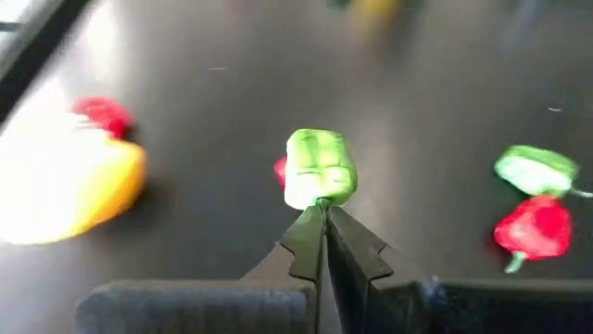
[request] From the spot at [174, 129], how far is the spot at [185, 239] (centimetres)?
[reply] 8.9cm.
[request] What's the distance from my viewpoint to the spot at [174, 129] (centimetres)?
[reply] 23.4cm.
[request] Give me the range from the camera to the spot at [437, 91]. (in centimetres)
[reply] 23.1cm.
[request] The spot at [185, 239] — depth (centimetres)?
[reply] 19.5cm.
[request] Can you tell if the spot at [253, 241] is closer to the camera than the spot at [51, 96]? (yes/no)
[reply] Yes.
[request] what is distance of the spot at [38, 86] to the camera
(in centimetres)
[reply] 26.5cm.
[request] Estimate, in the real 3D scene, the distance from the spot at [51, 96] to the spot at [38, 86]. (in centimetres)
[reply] 2.0cm.
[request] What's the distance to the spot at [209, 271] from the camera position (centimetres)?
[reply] 18.6cm.
